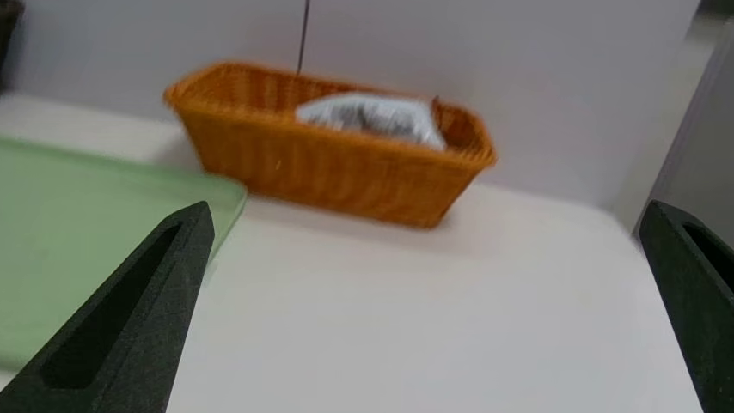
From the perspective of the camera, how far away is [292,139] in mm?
469

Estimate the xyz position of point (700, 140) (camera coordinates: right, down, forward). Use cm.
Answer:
(47.3, -9.4, 78.6)

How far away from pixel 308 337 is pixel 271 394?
2.22 inches

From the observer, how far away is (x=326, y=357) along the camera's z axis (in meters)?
0.33

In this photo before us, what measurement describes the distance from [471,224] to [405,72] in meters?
0.19

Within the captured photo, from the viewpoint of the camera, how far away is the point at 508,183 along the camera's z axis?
0.68 metres

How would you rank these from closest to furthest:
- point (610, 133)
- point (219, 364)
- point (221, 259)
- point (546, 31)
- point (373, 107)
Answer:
point (219, 364) → point (221, 259) → point (373, 107) → point (546, 31) → point (610, 133)

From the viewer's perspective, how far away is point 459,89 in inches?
25.00

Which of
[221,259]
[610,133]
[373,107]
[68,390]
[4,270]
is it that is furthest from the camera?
[610,133]

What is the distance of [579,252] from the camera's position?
1.776ft

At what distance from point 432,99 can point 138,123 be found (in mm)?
335

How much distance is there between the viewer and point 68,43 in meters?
0.64

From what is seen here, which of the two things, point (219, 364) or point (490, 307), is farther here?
point (490, 307)

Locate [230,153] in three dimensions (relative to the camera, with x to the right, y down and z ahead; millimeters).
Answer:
(-118, -46, 492)

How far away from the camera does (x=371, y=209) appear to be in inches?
20.15

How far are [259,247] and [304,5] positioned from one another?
300 millimetres

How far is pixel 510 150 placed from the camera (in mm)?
660

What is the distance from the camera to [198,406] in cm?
27.9

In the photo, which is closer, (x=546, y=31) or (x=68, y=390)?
(x=68, y=390)

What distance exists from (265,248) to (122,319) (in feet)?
1.16

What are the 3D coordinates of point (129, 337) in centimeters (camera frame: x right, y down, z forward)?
(-3.4, 1.9, 7.9)

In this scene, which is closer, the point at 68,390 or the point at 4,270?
the point at 68,390

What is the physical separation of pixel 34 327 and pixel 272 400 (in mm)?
141
